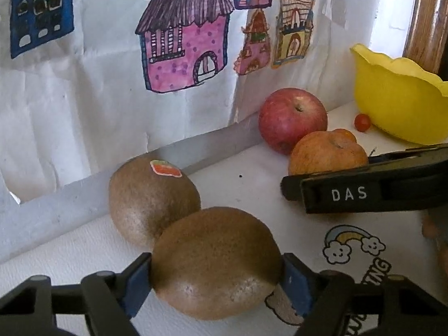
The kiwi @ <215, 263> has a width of 2.3 in.
